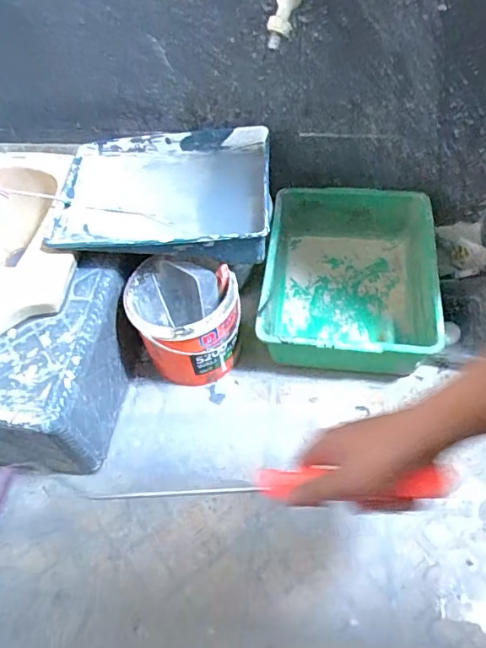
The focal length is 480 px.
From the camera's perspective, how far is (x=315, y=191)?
3.306 ft

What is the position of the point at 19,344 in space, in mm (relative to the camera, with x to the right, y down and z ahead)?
(-344, 32, 746)

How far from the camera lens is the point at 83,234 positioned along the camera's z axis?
802mm

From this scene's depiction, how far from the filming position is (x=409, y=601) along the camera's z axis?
672 mm

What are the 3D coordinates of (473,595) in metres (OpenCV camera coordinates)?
(0.318, 0.374, 0.669)

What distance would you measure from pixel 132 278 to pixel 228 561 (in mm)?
475

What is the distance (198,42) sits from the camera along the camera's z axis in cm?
82.3

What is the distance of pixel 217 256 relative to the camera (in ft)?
2.569

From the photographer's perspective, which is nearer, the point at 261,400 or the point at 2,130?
the point at 261,400

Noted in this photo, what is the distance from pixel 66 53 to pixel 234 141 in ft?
1.133

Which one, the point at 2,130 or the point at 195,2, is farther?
the point at 2,130

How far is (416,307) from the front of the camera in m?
0.936

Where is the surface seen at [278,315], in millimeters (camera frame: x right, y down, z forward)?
(69, -16, 958)

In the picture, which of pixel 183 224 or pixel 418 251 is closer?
pixel 183 224

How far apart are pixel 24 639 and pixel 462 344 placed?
836 millimetres

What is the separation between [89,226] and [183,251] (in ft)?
0.579

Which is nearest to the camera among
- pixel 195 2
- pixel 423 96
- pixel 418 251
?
pixel 195 2

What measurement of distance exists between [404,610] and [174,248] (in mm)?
618

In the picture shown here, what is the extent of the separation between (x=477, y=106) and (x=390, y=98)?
0.507 feet

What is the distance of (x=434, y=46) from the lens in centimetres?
79.4

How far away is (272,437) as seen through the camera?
842mm

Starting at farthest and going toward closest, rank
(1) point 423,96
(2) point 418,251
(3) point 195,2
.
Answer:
1. (2) point 418,251
2. (1) point 423,96
3. (3) point 195,2

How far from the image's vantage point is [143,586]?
71.3cm
